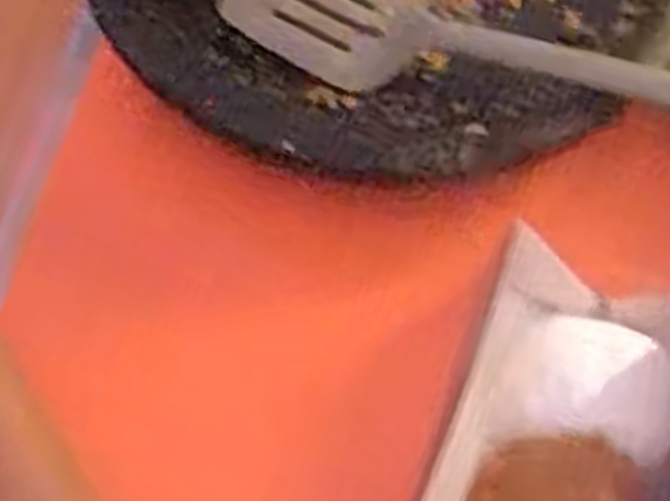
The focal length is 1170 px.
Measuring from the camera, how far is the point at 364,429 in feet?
1.989

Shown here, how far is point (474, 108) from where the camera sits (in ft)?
2.014

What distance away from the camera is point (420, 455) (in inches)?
23.51

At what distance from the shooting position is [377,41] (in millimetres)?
631

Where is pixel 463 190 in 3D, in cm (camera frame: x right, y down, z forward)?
(6.4, -3.0, 58.9)

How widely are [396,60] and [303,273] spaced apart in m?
0.125

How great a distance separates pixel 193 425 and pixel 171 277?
80mm

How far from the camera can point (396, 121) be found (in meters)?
0.608

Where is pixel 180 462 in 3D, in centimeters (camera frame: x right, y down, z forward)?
(-8.2, 11.2, 62.1)

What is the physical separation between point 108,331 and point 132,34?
16.2 centimetres

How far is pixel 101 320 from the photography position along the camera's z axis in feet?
2.077

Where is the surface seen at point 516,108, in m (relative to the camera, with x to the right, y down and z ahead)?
(0.093, -0.074, 0.608)

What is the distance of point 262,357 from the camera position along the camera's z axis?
0.620m

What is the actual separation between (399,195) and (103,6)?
193mm

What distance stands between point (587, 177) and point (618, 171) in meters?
0.015

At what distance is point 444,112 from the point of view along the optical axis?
0.609 metres

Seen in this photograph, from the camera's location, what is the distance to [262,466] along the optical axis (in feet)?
2.021

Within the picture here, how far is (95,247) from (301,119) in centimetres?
13.4
